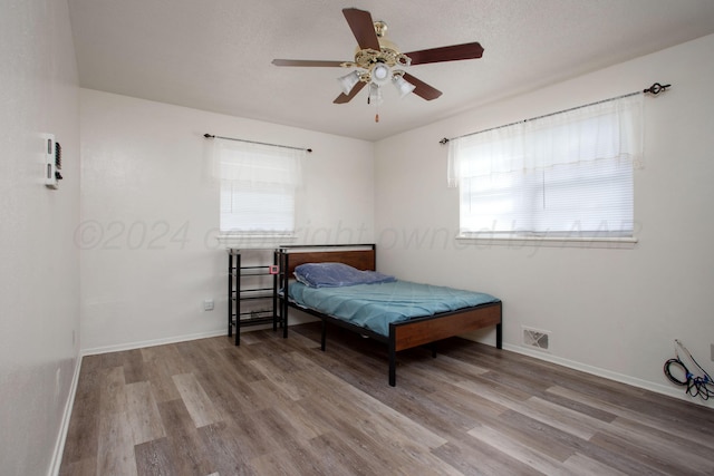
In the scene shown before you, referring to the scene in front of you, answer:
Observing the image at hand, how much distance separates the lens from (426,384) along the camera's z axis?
281 centimetres

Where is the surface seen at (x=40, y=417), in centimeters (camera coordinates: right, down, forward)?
(-124, 71, 141)

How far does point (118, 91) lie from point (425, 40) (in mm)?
2972

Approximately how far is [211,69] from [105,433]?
8.94ft

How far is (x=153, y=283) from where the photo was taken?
12.3ft

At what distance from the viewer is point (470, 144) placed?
3951 millimetres

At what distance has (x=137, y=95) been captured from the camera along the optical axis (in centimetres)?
358

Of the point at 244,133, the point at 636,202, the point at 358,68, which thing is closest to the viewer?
the point at 358,68

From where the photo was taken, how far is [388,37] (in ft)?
8.22

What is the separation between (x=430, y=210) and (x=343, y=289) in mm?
1507

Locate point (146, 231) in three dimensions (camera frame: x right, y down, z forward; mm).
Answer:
(-2174, -69, 3703)

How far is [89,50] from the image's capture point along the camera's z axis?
2.72 meters

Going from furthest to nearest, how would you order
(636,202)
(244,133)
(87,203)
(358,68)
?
(244,133) → (87,203) → (636,202) → (358,68)

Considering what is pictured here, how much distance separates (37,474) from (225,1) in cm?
249

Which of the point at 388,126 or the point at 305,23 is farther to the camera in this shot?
the point at 388,126

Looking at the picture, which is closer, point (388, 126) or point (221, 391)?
point (221, 391)

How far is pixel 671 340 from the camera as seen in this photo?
2.62 m

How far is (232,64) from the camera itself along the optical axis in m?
2.90

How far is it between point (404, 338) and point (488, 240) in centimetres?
160

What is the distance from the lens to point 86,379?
2.84 m

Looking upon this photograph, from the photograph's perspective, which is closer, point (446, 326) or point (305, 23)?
point (305, 23)

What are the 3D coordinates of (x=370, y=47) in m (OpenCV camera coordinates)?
(0.08, -1.07, 2.01)

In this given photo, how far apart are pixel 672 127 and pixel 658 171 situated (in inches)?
12.5
